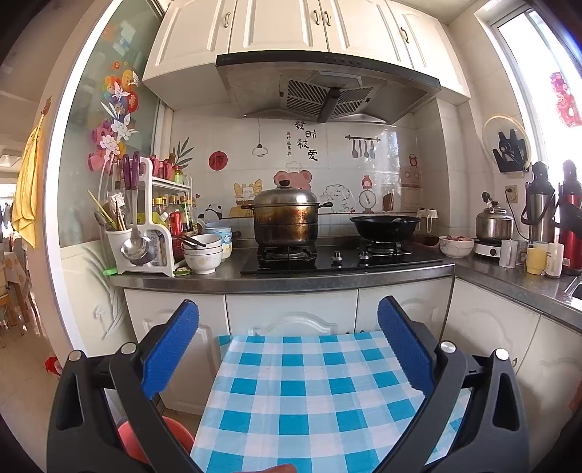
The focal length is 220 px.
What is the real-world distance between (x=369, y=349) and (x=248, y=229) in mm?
825

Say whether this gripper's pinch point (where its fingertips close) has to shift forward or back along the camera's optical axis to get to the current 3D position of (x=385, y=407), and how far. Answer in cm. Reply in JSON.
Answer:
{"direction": "forward", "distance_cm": 20.4}

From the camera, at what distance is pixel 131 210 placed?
0.559 metres

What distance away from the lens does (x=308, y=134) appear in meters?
1.103

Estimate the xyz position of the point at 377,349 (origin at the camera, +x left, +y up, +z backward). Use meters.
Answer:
(-0.263, -0.328, -0.558)

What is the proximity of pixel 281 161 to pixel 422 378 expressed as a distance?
3.774ft

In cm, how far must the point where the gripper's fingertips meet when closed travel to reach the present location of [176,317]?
6.5

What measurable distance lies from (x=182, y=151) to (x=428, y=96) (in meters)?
1.288

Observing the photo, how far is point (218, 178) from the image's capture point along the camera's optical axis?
3.653 feet

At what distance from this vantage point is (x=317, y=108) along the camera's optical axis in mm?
950

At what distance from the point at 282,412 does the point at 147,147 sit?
3.988ft

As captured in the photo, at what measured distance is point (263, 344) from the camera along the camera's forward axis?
0.616 m

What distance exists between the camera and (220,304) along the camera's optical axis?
0.648m

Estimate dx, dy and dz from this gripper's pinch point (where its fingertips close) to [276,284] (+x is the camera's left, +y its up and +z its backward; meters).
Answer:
(0.032, -0.097, -0.491)

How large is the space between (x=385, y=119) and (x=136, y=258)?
135.9 centimetres

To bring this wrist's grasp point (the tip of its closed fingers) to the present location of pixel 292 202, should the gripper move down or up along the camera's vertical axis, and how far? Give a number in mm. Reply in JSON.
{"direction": "up", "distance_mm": 158}

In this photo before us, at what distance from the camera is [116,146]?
2.131 feet

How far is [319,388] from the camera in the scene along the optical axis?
42.3 centimetres

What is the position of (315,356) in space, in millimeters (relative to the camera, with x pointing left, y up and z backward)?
(-77, -329, -551)

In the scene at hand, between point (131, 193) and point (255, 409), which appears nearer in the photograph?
point (255, 409)

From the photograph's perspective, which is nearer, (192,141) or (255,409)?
(255,409)

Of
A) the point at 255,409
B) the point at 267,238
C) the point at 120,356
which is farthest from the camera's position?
the point at 267,238

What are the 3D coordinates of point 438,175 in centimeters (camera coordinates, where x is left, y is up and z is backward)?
(-82.0, 33.8, -97.9)

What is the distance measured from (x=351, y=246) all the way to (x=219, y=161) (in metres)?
0.812

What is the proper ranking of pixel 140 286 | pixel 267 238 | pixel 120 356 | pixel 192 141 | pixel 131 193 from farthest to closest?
pixel 192 141 > pixel 267 238 > pixel 140 286 > pixel 131 193 > pixel 120 356

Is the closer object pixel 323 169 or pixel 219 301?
pixel 219 301

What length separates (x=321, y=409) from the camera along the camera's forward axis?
0.356 metres
